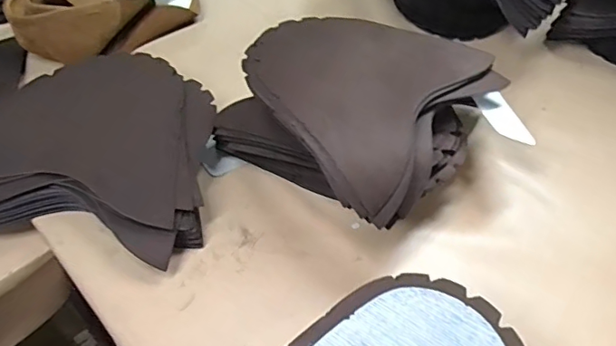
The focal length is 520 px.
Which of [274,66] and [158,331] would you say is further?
[274,66]

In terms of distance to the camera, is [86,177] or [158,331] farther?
[86,177]

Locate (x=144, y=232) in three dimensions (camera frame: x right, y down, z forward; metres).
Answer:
(-0.161, 0.058, 0.514)

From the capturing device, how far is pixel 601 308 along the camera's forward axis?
1.675 feet

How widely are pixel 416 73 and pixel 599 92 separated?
32.4 cm

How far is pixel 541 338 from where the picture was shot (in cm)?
48.7

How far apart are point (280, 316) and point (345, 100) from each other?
215 millimetres

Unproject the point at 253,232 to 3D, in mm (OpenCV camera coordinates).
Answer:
(-58, 62, 552)

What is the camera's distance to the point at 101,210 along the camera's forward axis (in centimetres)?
51.9

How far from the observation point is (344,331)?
40.7 cm

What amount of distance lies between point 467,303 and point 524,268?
156mm

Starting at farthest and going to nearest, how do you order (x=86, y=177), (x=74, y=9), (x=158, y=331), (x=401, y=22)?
(x=401, y=22) → (x=74, y=9) → (x=86, y=177) → (x=158, y=331)

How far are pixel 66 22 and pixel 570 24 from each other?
2.198 feet

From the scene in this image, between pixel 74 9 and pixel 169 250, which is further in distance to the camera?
pixel 74 9

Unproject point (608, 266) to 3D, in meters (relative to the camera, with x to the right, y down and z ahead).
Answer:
(0.305, 0.095, 0.539)

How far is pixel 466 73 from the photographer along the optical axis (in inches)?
21.50

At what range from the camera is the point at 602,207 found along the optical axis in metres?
0.583

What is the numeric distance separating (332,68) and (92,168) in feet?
0.959

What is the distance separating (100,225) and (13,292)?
12.6cm

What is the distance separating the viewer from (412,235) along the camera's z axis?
0.554 m

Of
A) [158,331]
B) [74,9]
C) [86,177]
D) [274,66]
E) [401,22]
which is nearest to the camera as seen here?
[158,331]

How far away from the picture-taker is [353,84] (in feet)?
1.707

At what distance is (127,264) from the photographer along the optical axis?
514 mm
